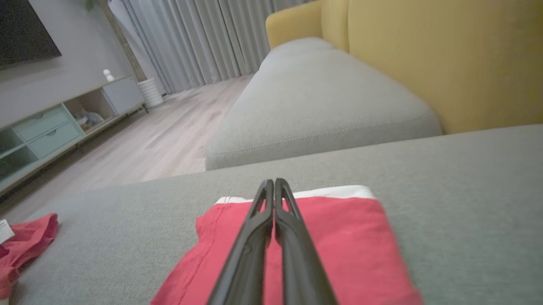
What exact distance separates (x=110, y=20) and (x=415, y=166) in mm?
3556

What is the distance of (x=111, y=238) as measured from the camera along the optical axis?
260mm

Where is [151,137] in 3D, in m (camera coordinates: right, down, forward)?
(-1.078, -0.286, 1.858)

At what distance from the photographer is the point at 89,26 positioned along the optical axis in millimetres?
2377

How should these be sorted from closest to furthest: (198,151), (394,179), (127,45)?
1. (394,179)
2. (198,151)
3. (127,45)

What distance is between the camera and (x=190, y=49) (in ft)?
10.493

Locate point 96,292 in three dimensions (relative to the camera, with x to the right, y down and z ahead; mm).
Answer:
(-170, 120, 196)

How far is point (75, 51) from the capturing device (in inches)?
86.59

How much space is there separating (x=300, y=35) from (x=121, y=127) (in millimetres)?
2325

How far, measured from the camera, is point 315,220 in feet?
0.534

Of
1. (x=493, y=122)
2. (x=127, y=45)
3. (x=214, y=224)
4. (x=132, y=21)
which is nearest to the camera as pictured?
(x=214, y=224)

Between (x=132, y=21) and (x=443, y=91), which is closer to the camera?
(x=443, y=91)

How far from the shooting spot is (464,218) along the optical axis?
0.555ft

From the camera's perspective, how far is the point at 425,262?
0.149 meters

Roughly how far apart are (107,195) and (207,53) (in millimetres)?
3459

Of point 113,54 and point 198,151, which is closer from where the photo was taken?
point 198,151

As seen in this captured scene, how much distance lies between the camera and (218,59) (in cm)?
325.7

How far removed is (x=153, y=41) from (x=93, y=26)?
2.709 ft

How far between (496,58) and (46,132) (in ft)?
8.313

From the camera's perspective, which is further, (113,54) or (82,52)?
(113,54)

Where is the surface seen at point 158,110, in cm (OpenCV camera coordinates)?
(-149.0, -78.6, 274.2)

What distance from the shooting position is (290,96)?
0.605 meters

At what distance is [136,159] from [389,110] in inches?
64.88
